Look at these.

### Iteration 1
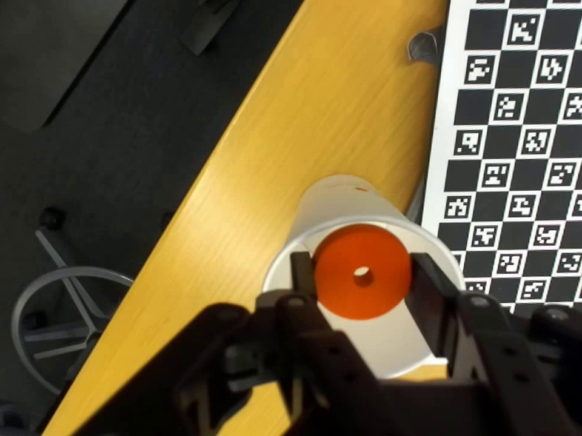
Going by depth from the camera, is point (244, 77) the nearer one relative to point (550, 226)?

nope


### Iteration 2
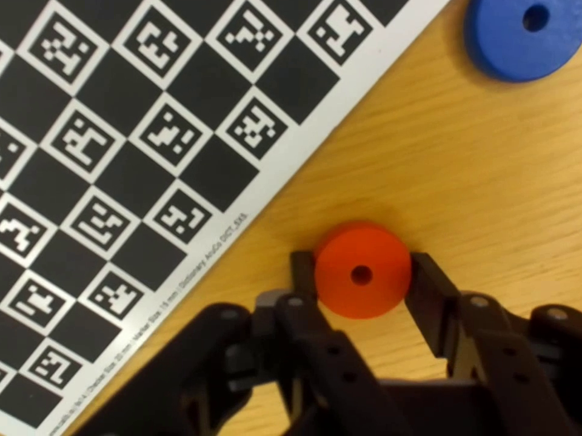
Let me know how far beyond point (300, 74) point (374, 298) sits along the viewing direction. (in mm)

23 millimetres

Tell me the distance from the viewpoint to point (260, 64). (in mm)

140 millimetres

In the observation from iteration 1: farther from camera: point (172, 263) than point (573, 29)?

yep


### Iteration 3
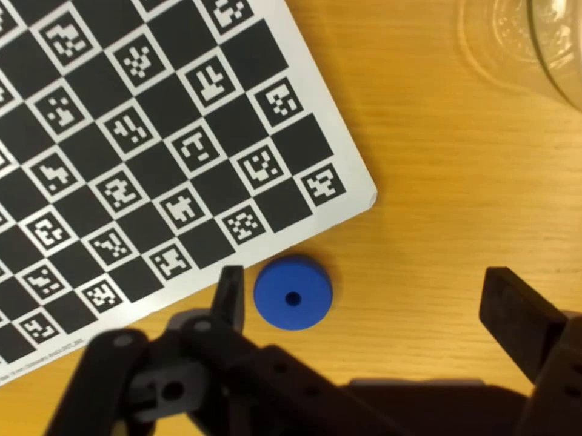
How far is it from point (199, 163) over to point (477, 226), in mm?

128 millimetres

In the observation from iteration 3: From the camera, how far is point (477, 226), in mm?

205 millimetres


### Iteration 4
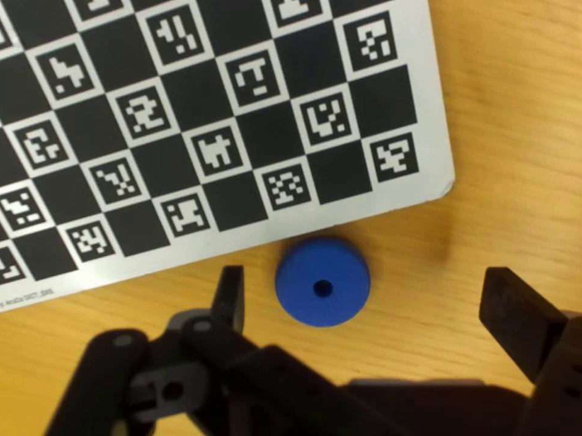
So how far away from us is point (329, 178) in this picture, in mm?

162 millimetres

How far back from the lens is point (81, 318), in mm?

193 millimetres

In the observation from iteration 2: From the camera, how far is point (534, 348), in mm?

116 millimetres


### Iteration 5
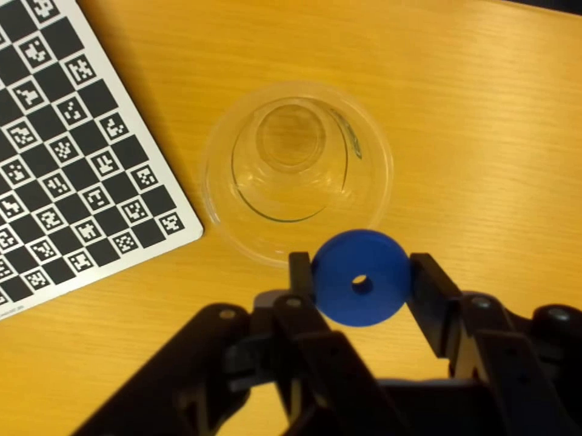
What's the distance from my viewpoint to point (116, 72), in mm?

286 millimetres

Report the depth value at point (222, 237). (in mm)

345 millimetres

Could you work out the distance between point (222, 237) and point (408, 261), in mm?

202 millimetres

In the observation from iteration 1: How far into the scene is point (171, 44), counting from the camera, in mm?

1191 millimetres

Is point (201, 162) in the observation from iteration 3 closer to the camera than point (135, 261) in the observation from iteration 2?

nope

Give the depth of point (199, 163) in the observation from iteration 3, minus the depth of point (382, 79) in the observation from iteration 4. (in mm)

39 millimetres

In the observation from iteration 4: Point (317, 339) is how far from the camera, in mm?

193 millimetres

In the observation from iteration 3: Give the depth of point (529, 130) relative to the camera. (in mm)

190 millimetres

